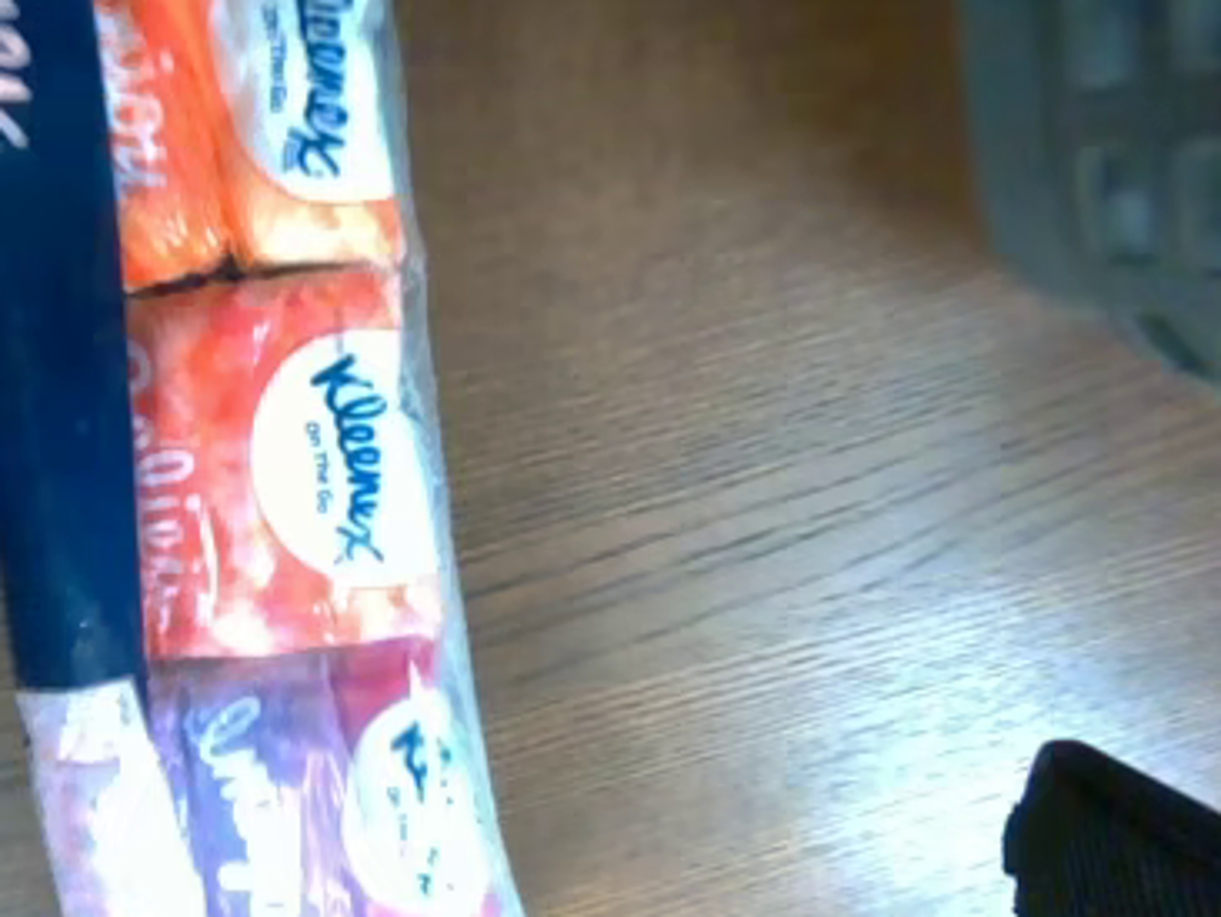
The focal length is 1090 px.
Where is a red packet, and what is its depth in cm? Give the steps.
Position in the image: (278, 438)
Edges: (254, 283), (298, 647)
Apparent size = sqrt((298 - 254)^2 + (647 - 283)^2) = 367 px
Actual size: about 5.2 cm
Depth = focal length * actual size / apparent size = 1090 * 5.2 / 367 = 15.4 cm
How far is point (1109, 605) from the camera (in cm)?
26.0
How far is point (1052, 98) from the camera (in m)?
0.195
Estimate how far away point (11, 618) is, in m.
0.150
